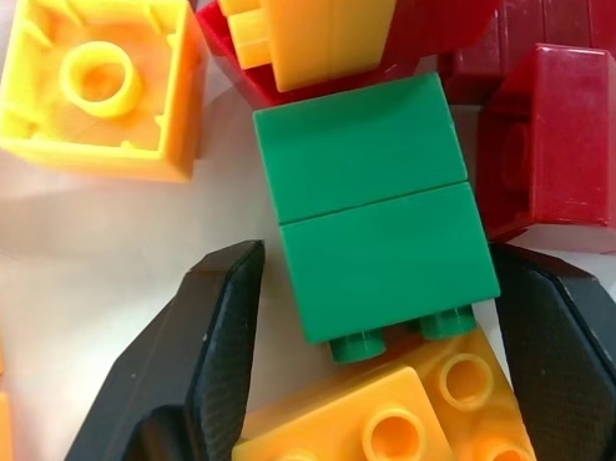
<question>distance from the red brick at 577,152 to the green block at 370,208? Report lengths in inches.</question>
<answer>Roughly 1.4 in</answer>
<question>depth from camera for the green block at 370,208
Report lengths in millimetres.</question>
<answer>Roughly 83 mm</answer>
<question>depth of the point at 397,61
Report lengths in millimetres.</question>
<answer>Roughly 90 mm</answer>
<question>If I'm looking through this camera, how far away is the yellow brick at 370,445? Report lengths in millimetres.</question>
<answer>Roughly 77 mm</answer>
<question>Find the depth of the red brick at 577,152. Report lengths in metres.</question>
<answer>Roughly 0.079 m</answer>
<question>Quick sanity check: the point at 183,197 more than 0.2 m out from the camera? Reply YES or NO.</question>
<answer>NO</answer>
